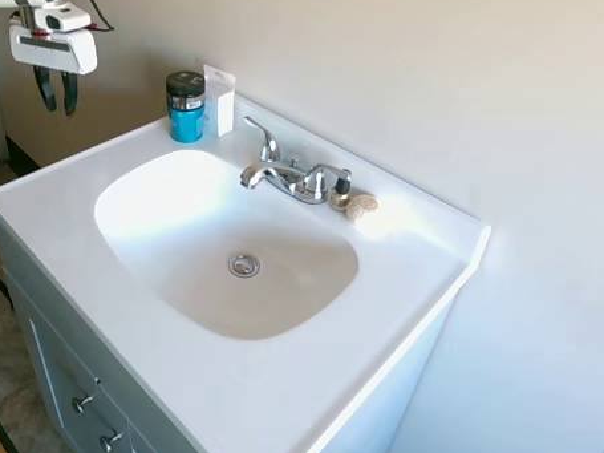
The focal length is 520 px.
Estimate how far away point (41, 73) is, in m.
1.00
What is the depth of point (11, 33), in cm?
99.6
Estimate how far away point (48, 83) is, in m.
1.01
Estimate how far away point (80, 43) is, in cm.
91.0
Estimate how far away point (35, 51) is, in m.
0.98
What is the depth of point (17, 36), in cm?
99.0
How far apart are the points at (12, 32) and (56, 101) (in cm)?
15.3
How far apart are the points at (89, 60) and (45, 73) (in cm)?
12.9
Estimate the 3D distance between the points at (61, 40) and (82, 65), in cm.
5.9
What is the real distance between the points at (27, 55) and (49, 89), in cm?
7.7
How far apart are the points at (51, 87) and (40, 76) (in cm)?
2.8
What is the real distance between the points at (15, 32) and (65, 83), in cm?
14.1
